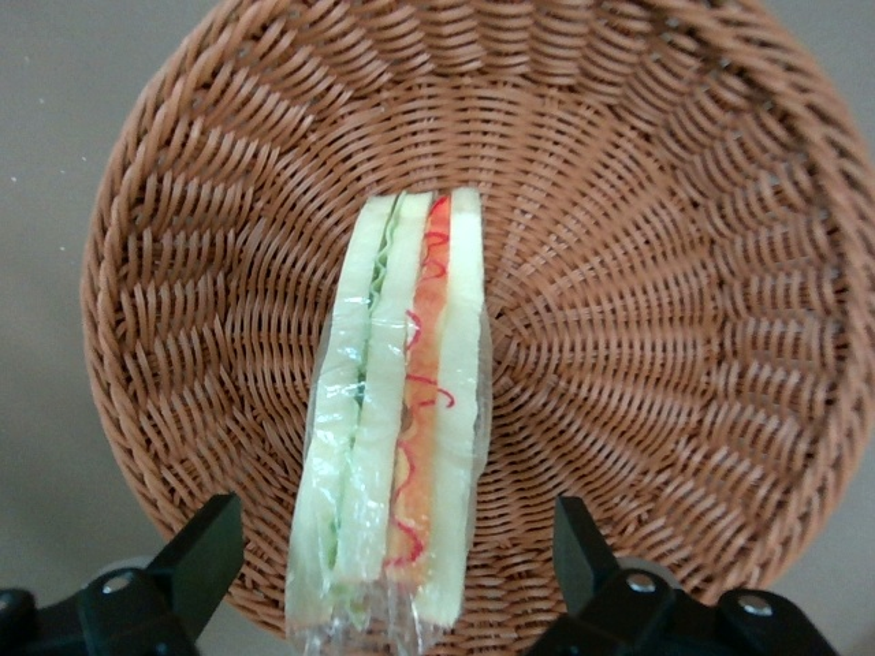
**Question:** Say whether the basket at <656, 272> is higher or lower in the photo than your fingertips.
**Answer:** higher

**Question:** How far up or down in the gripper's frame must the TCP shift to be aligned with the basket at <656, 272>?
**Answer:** 6.8 centimetres up

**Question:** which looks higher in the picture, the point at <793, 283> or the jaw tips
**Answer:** the point at <793, 283>

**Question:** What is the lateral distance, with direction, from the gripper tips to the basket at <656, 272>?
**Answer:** 10.3 centimetres right

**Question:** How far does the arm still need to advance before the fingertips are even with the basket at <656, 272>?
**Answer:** about 7.0 centimetres

